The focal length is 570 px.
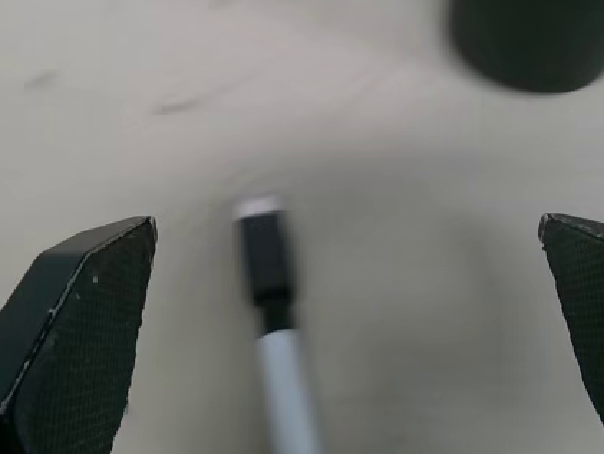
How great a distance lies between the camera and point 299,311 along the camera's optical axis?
154 mm

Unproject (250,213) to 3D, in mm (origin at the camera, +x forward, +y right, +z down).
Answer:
(172, -16, -4)

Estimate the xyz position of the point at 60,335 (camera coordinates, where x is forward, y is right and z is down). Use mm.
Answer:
(66, -28, 12)

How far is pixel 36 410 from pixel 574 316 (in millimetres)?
80

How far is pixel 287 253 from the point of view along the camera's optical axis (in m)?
0.16

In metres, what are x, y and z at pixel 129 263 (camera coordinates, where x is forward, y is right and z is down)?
(0.090, -0.027, 0.006)

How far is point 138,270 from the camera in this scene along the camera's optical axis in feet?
0.31

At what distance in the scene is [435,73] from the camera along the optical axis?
194 millimetres

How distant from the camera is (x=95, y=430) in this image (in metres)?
0.07

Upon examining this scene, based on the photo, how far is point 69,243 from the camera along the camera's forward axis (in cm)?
8.3

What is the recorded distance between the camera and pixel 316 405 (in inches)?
5.52

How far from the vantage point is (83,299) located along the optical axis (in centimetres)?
7.2

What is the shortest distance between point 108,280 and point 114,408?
0.060 feet

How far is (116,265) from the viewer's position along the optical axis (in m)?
0.08

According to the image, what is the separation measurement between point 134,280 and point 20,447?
36mm

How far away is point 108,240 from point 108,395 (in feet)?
0.07
